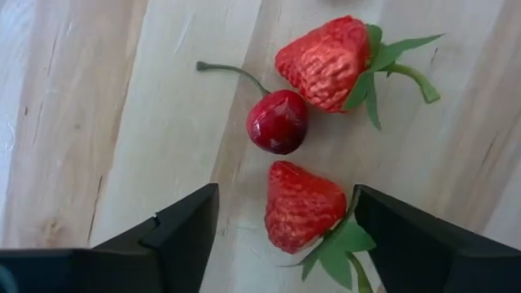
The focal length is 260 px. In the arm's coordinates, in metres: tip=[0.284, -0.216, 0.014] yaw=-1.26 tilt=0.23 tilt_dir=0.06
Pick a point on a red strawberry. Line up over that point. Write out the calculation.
Red strawberry: pixel (303, 207)
Spot straight below the gripper: (287, 195)
Error right in the picture ~ 0.003 m
Error up in the picture ~ 0.001 m
Picture right, in the arm's axes = (cos(yaw), sin(yaw)) = (cos(-1.26), sin(-1.26)) = (0.306, -0.952)
Picture up, in the arm's axes = (-sin(yaw), cos(yaw)) = (0.952, 0.306)
Move = error right * picture right + error up * picture up = 0.003 * (0.306, -0.952) + 0.001 * (0.952, 0.306) = (0.002, -0.003) m
New position = tip + move = (0.284, -0.216) + (0.002, -0.003) = (0.286, -0.219) m
Length of the move = sqrt(0.002**2 + (-0.003)**2) = 0.004 m
Lined up already (within 0.02 m)? 0.004 < 0.02, so yes
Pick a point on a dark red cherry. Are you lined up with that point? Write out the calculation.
Dark red cherry: pixel (278, 122)
Spot straight below the gripper: (287, 195)
Error right in the picture ~ -0.005 m
Error up in the picture ~ 0.031 m
Picture right, in the arm's axes = (cos(yaw), sin(yaw)) = (cos(-1.26), sin(-1.26)) = (0.306, -0.952)
Picture up, in the arm's axes = (-sin(yaw), cos(yaw)) = (0.952, 0.306)
Move = error right * picture right + error up * picture up = -0.005 * (0.306, -0.952) + 0.031 * (0.952, 0.306) = (0.028, 0.014) m
New position = tip + move = (0.284, -0.216) + (0.028, 0.014) = (0.312, -0.202) m
Length of the move = sqrt(0.028**2 + 0.014**2) = 0.031 m
Lined up (within 0.02 m)? 0.031 >= 0.02, so no
